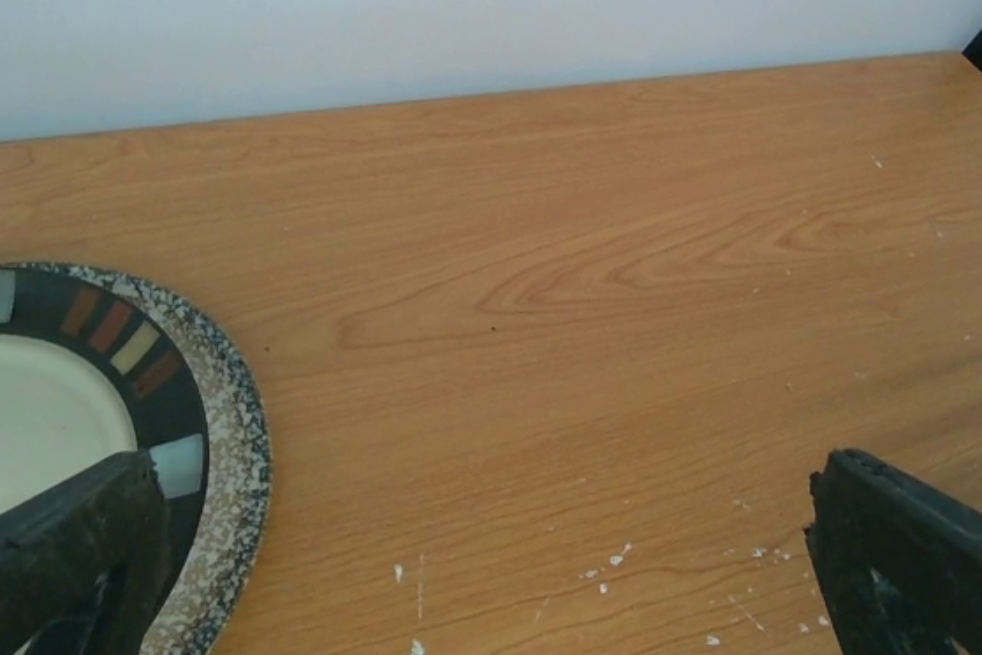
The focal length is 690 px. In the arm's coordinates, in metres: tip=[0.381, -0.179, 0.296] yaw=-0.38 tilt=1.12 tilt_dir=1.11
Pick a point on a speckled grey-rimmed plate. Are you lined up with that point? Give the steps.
Speckled grey-rimmed plate: at (208, 587)
Going straight down, the gripper lands: below the image
Error right in the image ≈ -0.091 m
Error up in the image ≈ 0.043 m
Image right, in the arm's axes = (cos(yaw), sin(yaw)) = (cos(-0.38), sin(-0.38)) = (0.929, -0.371)
Image up, in the arm's axes = (-sin(yaw), cos(yaw)) = (0.371, 0.929)
Move = error right · image right + error up · image up = -0.091 · (0.929, -0.371) + 0.043 · (0.371, 0.929) = (-0.069, 0.074) m
Goal = tip + move = (0.381, -0.179) + (-0.069, 0.074) = (0.312, -0.105) m
Distance to move = √((-0.069)² + 0.074²) = 0.101 m
Lined up (within 0.02 m)? 0.101 ≥ 0.02, so no
